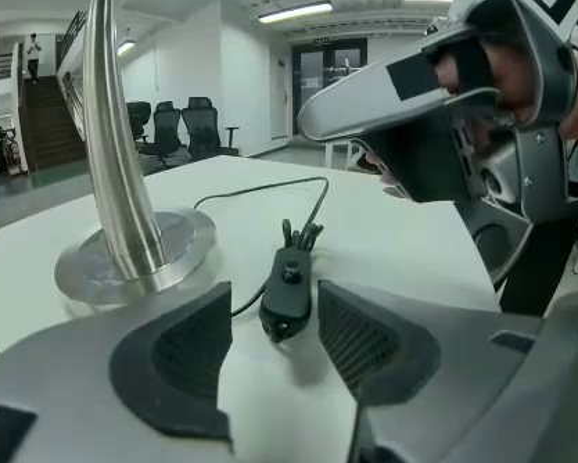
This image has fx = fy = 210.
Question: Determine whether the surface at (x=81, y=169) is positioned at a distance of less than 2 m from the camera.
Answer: no

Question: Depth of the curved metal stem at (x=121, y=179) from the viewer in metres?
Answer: 0.12 m

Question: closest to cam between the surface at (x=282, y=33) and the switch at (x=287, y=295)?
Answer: the switch at (x=287, y=295)

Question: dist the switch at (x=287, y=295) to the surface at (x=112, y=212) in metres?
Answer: 0.13 m

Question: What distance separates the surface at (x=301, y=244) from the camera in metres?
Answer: 0.18 m

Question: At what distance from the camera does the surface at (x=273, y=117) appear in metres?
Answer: 4.11 m

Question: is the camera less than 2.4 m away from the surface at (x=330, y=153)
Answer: yes

